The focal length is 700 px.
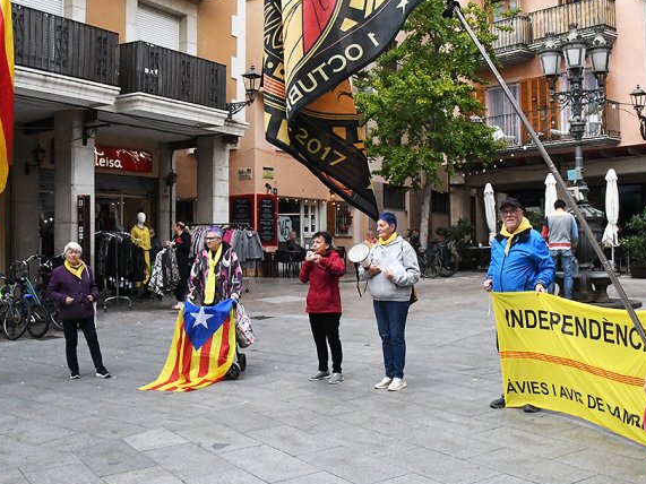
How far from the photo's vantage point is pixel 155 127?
17.9 metres

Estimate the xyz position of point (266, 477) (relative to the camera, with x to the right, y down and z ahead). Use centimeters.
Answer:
(-38, 159, 480)

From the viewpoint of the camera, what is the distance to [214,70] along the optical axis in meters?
17.9

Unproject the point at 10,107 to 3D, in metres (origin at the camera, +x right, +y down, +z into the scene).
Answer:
(-3.44, -1.48, 7.88)

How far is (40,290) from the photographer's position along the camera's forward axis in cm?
1357

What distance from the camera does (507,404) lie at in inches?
252

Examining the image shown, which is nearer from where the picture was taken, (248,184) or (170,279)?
(170,279)

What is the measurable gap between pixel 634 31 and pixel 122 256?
62.8ft

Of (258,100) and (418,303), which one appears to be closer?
(418,303)

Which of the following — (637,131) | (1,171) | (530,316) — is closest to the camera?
(530,316)

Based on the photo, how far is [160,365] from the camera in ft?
30.9

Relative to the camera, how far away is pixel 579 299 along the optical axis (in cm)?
1252

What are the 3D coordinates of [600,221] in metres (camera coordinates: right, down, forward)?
(5.67, -0.43, 14.03)

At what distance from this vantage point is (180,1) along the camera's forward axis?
18177mm

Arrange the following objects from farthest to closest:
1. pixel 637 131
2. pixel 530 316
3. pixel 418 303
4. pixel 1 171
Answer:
pixel 637 131, pixel 418 303, pixel 1 171, pixel 530 316

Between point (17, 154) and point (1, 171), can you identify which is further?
point (17, 154)

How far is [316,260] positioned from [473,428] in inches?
107

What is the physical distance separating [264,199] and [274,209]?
517 millimetres

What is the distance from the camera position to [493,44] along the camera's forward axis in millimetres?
26568

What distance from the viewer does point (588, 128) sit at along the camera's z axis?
80.7 feet

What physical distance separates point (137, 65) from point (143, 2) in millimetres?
2431

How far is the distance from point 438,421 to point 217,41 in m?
15.4

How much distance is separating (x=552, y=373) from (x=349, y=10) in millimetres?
3442
